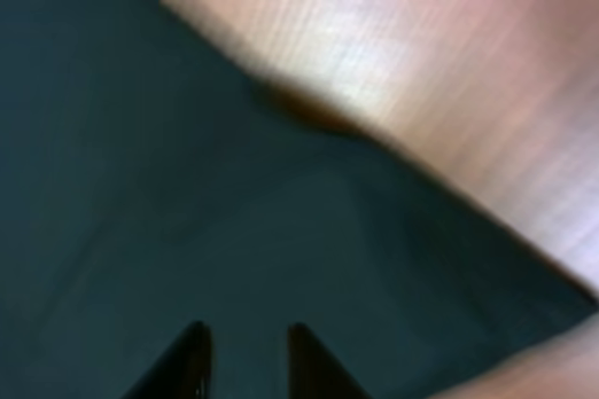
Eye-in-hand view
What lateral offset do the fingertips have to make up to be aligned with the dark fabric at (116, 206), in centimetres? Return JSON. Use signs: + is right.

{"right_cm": -8.4}

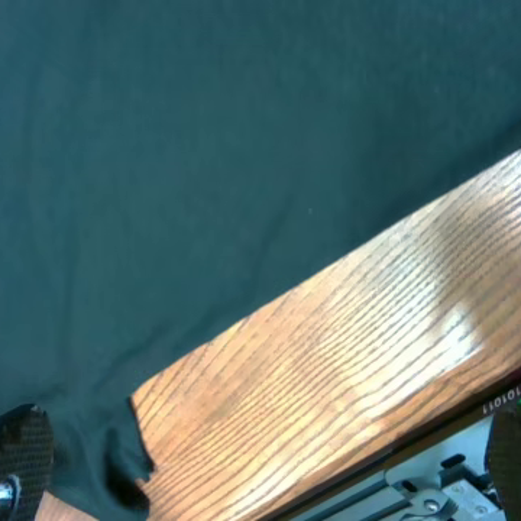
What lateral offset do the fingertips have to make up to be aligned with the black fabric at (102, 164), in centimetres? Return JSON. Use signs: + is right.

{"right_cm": -10.2}

